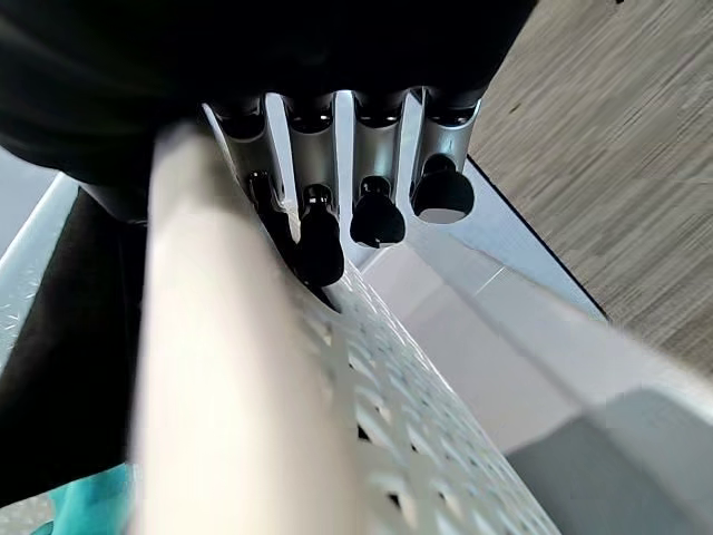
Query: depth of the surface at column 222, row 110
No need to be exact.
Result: 7 cm
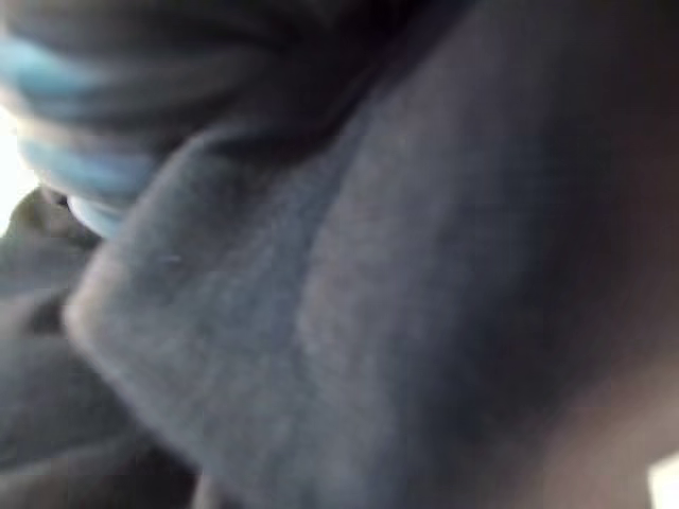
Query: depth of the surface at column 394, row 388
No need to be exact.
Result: 6 cm
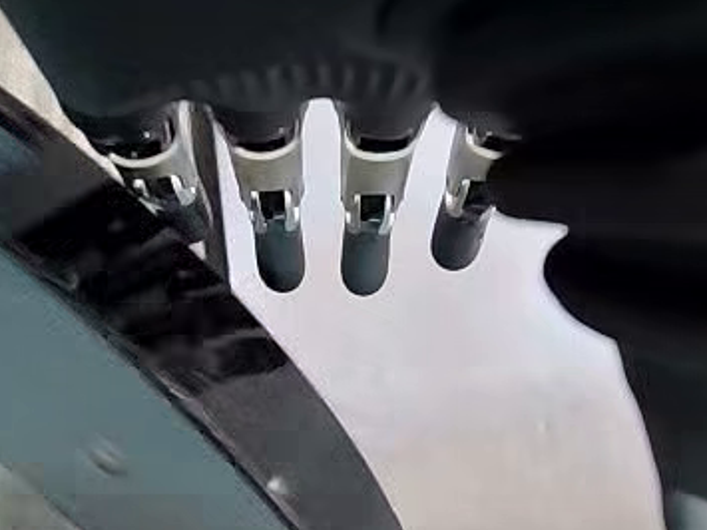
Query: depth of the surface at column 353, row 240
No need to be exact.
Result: 16 cm
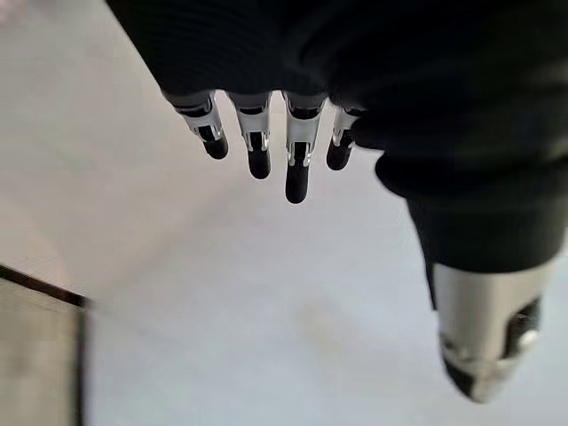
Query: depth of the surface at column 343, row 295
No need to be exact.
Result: 63 cm
